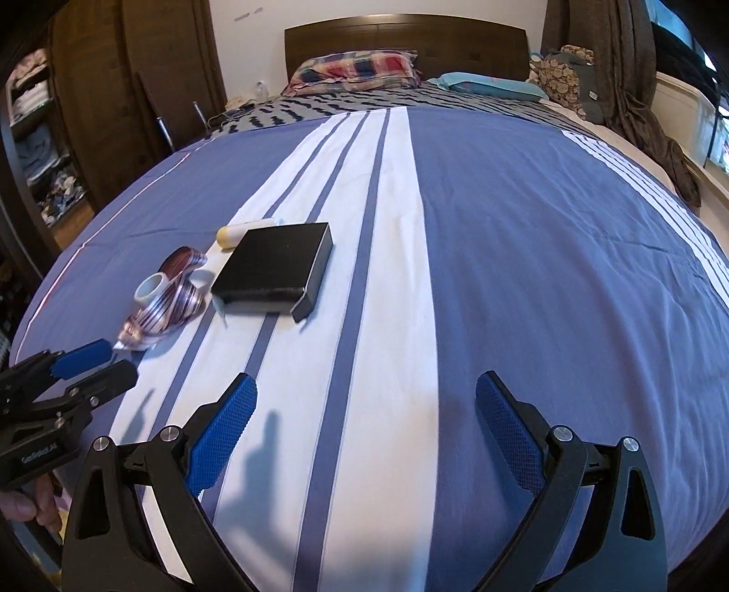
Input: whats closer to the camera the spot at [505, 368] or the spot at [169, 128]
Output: spot at [505, 368]
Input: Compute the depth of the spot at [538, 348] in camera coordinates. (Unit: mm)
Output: 130
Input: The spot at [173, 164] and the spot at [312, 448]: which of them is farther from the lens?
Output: spot at [173, 164]
